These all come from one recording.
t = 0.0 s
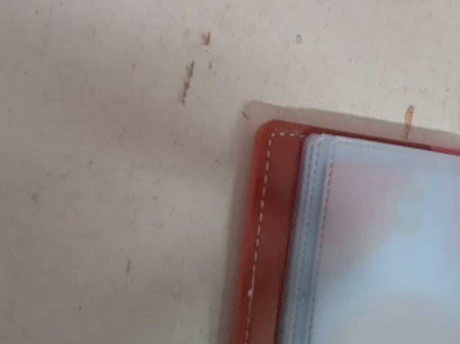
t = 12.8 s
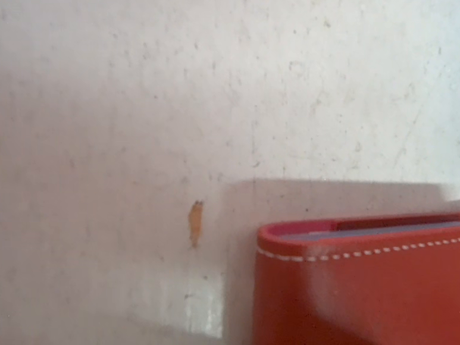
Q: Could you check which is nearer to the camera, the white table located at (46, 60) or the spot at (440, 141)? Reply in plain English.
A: the white table located at (46, 60)
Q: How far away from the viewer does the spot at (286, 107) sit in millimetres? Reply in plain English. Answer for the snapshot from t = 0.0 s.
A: The depth is 127 millimeters.
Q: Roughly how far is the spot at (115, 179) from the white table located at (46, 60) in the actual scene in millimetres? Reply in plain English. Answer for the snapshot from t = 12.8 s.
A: They're about 23 millimeters apart.
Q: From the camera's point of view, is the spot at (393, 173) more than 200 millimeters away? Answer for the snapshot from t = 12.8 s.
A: No.
